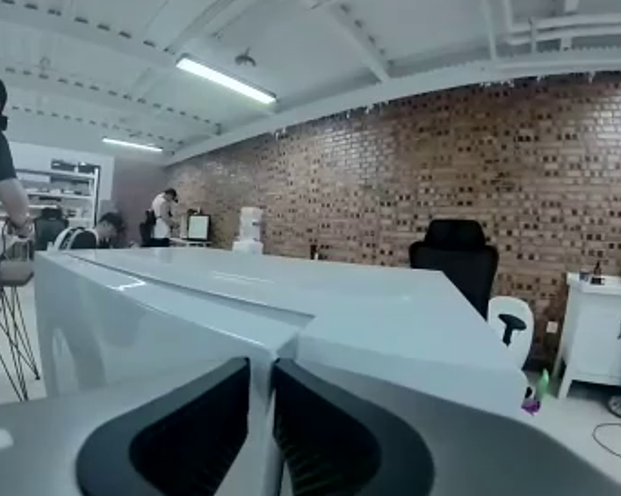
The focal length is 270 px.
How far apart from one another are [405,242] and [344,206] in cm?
79.0

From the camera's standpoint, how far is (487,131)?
2.155m

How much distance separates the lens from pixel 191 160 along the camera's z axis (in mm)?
4983

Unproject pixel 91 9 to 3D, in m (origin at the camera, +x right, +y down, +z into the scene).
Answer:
(-1.897, -2.177, 1.503)

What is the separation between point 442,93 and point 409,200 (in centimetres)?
109.4

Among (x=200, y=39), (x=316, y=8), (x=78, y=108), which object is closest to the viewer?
(x=316, y=8)

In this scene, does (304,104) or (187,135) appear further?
(187,135)

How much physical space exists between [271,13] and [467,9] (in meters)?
1.686

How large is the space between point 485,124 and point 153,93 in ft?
13.494

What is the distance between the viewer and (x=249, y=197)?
3.956 metres

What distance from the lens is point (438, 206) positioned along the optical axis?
2452 millimetres

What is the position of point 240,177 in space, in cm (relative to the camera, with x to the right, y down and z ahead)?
(-107.2, -110.7, 409.7)

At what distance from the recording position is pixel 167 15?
1826 millimetres

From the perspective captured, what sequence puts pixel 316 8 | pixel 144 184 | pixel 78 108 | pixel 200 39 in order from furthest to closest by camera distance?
pixel 144 184 > pixel 78 108 > pixel 200 39 > pixel 316 8

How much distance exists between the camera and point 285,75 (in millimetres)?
3012

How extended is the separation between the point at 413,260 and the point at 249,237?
2394 mm

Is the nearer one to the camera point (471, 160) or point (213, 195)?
point (471, 160)

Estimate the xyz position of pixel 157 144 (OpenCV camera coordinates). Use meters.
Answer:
(-2.803, -1.930, 4.402)

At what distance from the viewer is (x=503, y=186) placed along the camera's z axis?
83.05 inches

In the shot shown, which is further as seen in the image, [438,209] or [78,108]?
[78,108]

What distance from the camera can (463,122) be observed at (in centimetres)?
227.4

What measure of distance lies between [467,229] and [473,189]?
1.011 m

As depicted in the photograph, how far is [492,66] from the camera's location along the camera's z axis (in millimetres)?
2013
